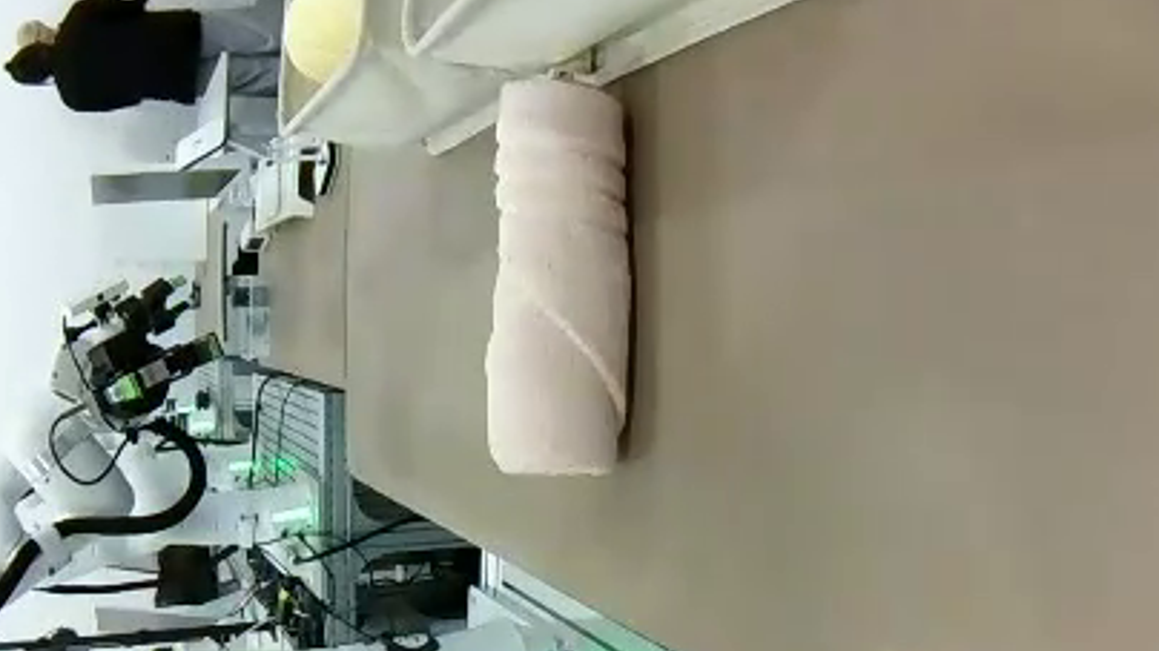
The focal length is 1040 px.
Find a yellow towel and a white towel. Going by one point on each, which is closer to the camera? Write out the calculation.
Yellow towel: at (325, 10), depth ~ 73.4 cm
White towel: at (560, 184), depth ~ 53.6 cm
Depths: 53.6 < 73.4
Answer: white towel
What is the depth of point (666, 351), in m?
0.541
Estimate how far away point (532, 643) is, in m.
1.052
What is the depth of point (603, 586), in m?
0.613
